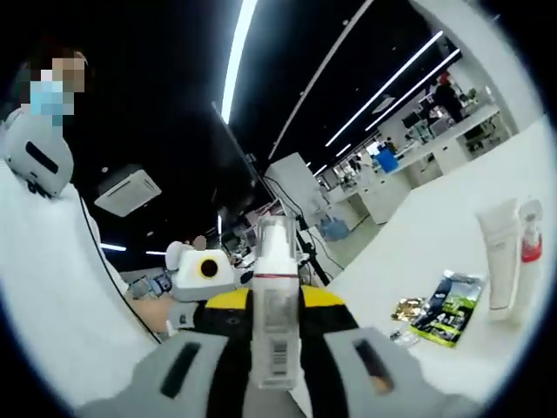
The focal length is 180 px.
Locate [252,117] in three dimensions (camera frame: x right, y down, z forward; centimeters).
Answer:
(-42.4, -160.1, 292.0)

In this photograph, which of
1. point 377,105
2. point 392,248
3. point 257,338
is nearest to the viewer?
point 257,338

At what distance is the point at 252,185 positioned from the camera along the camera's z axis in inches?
21.67

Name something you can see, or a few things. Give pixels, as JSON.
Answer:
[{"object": "clear pump bottle", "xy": [275, 305]}]

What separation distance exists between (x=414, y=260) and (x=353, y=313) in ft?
0.729

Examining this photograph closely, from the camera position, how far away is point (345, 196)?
131.42 inches

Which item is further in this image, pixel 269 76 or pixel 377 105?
pixel 377 105

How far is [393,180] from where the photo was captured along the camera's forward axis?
2246 millimetres

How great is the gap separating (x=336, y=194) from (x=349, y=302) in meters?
3.528

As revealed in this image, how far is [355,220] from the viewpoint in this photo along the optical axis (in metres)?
3.654

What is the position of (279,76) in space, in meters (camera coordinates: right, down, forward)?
(0.043, -1.955, 2.196)

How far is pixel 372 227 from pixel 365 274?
9.227 ft

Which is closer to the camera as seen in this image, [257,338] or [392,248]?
[257,338]

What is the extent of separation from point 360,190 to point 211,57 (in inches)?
115.37

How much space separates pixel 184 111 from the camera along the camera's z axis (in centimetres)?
183.7

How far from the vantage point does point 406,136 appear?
4046 millimetres

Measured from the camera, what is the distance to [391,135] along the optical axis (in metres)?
4.507

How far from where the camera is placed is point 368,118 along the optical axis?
15.657 ft
